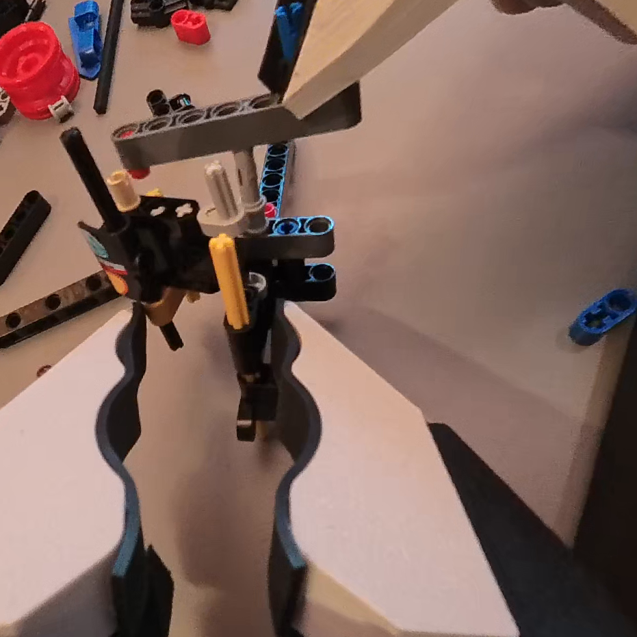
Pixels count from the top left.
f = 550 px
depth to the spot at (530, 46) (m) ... 0.205
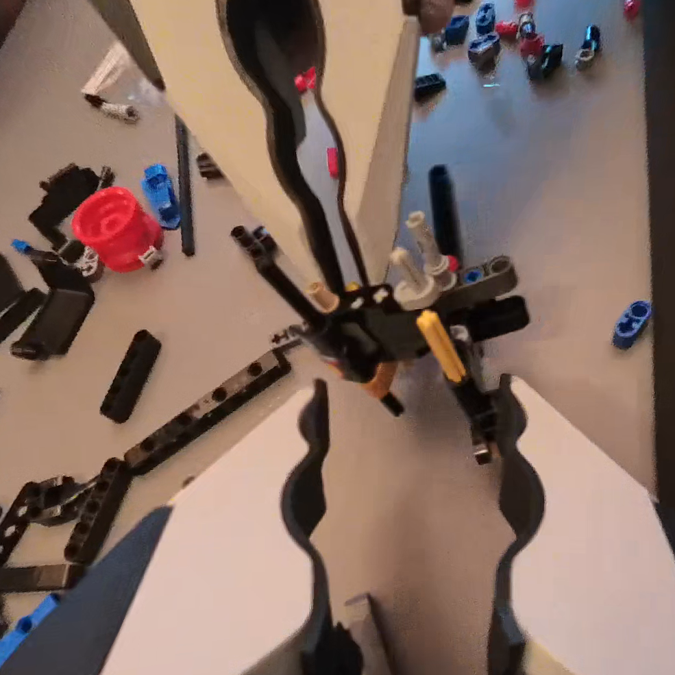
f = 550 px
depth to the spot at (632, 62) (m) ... 0.247
